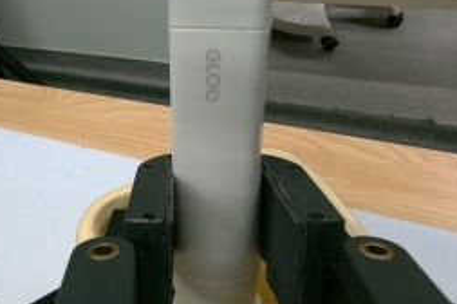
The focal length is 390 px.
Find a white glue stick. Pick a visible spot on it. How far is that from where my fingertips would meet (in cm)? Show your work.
Where the fingertips would meet: pixel (214, 185), depth ≈ 11.2 cm
White glue stick: pixel (217, 127), depth ≈ 8.4 cm
Ahead = object depth − fingertip depth = 8.4 − 11.2 = -2.8 cm
Right of the fingertips ≈ -0.2 cm
Down from the fingertips ≈ -1.4 cm
Total distance = √(ahead² + right² + down²) = √((-2.8)² + (-0.2)² + (-1.4)²) = 3.1 cm
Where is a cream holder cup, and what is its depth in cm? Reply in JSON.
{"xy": [100, 212], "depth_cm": 13.0}
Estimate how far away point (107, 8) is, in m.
1.442
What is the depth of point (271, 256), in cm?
8.8
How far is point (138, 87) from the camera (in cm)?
157.3
